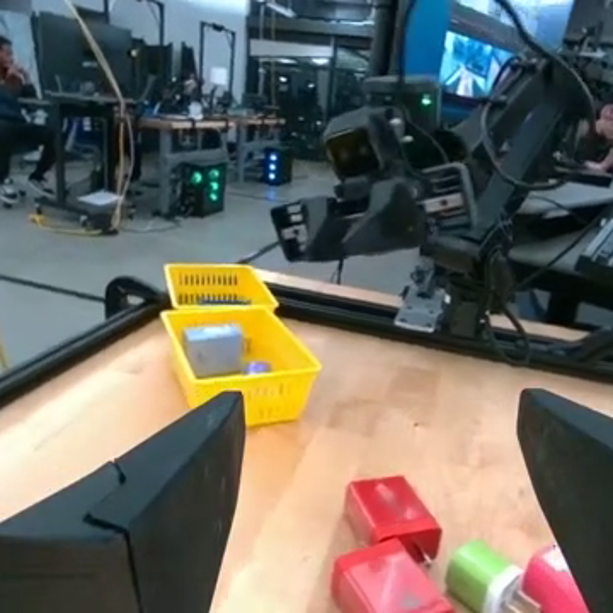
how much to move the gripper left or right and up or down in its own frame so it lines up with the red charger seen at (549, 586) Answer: 0.116 m right / 0.199 m down
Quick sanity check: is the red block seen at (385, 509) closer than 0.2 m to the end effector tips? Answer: no
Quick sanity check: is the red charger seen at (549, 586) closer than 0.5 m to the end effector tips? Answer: yes
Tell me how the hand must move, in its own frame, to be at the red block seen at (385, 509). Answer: 0.027 m right / 0.188 m down / 0.196 m forward
